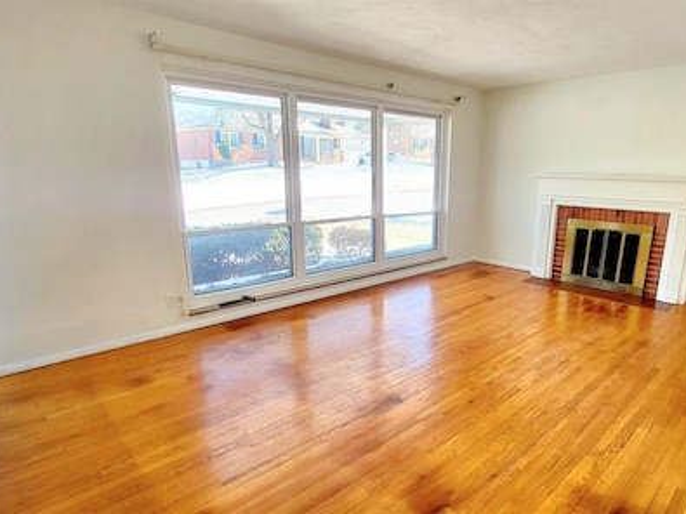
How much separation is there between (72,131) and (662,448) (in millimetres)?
3912

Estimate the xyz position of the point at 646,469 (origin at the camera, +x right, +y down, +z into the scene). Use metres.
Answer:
(1.38, 0.97, 1.81)

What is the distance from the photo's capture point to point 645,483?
173 cm

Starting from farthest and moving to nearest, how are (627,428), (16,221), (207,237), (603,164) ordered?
(603,164)
(207,237)
(16,221)
(627,428)

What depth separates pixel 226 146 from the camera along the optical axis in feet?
12.5

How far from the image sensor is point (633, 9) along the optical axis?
251 cm

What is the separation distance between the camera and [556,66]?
13.4 ft

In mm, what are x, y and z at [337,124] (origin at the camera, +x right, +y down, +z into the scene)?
(-16, -1345, 4466)

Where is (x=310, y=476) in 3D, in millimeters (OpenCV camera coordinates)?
(-128, 965, 1960)

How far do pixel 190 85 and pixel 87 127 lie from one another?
31.2 inches

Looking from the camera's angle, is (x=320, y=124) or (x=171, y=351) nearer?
(x=171, y=351)

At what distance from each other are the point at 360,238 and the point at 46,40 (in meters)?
3.02

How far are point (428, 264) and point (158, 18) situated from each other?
3.70 metres

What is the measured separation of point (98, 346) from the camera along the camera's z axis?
11.2ft

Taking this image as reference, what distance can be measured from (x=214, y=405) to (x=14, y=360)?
1509 millimetres

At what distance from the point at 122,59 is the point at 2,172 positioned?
103 centimetres

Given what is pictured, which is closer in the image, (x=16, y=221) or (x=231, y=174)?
(x=16, y=221)

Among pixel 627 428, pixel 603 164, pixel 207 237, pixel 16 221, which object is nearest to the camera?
pixel 627 428

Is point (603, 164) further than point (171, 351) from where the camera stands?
Yes

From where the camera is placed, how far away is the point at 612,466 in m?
1.85

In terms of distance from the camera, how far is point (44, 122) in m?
3.04

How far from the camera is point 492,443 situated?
2.07m

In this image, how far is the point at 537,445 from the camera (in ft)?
6.66
